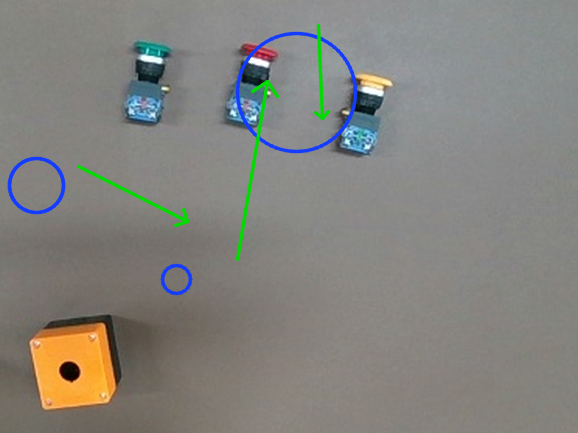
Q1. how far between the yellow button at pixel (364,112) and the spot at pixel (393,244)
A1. Approximately 14.8 cm.

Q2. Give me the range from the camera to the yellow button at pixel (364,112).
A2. 63.2 cm from the camera.

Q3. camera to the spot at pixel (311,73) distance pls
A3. Its depth is about 63.9 cm.

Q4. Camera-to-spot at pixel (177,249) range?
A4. About 65.5 cm.

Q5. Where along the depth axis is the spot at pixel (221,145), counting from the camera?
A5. Close to 64.3 cm.

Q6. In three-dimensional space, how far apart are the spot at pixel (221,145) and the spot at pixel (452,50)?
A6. 26.1 cm or so.

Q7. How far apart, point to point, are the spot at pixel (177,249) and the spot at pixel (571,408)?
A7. Best guess: 48.8 cm.

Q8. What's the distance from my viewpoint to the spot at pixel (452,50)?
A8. The camera is 64.4 cm from the spot at pixel (452,50).

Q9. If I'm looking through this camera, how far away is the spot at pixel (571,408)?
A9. 70.9 cm or so.

